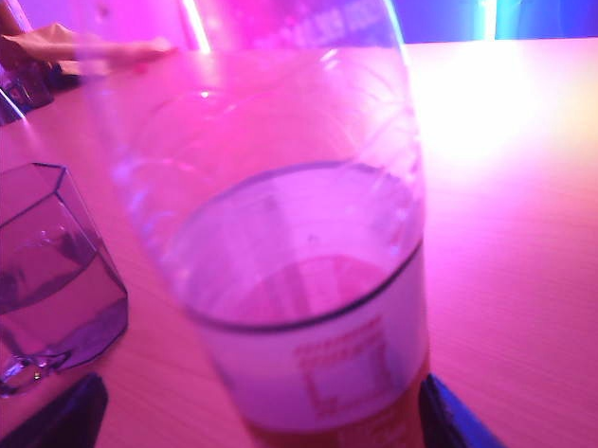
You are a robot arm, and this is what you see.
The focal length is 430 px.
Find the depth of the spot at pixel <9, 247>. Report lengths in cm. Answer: 20.2 centimetres.
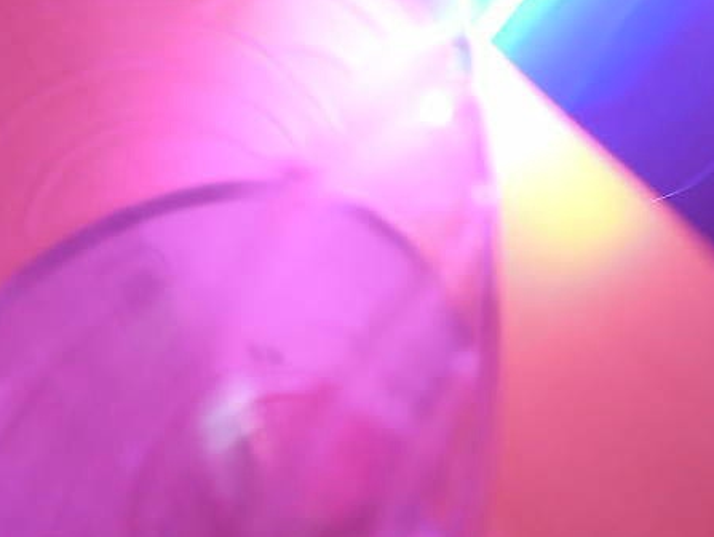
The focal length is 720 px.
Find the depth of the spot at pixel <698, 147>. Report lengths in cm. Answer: 161.6 centimetres.
